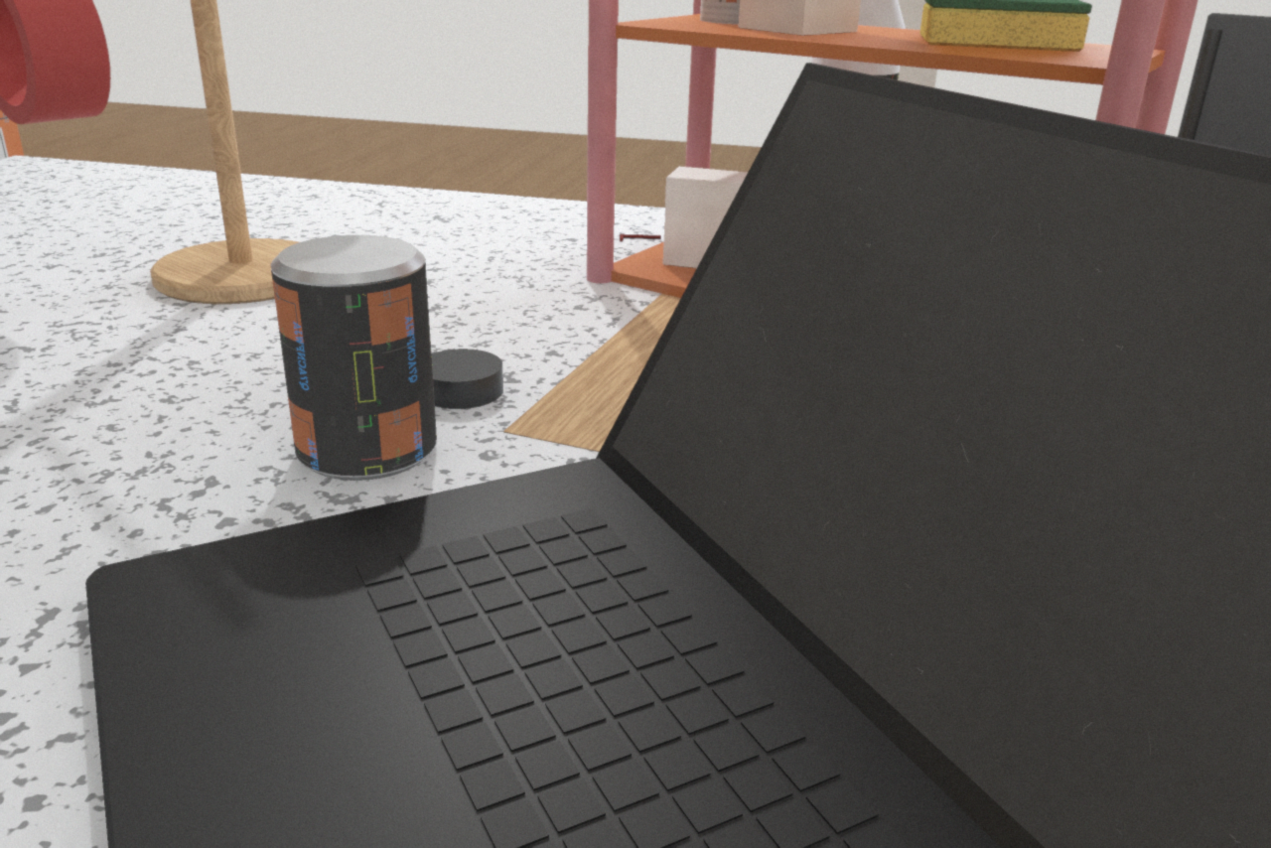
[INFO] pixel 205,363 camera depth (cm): 66
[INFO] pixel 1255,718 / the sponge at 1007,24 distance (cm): 52
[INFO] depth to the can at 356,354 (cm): 49
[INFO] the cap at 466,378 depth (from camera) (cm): 60
